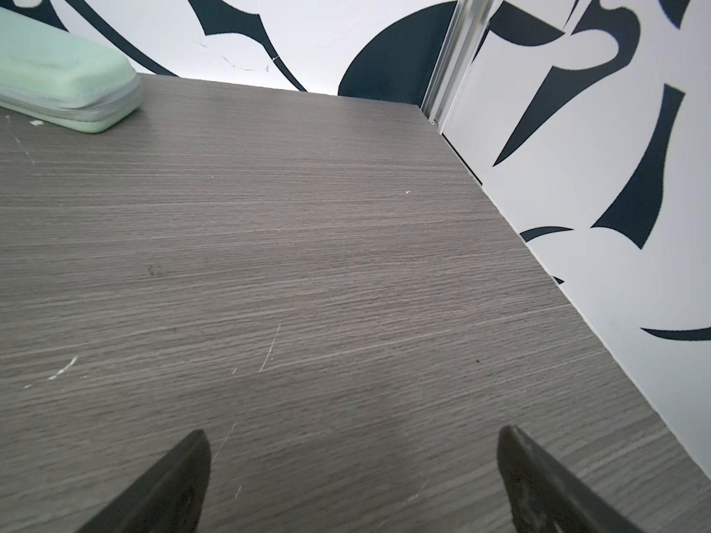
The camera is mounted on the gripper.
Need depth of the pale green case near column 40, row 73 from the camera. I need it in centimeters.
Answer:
22 centimeters
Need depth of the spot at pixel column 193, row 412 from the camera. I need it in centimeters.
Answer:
14 centimeters
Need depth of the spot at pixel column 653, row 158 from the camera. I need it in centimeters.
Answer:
24 centimeters
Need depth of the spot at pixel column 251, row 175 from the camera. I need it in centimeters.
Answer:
25 centimeters
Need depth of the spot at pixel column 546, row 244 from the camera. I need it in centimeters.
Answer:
33 centimeters
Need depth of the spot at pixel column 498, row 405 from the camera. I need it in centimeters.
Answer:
18 centimeters
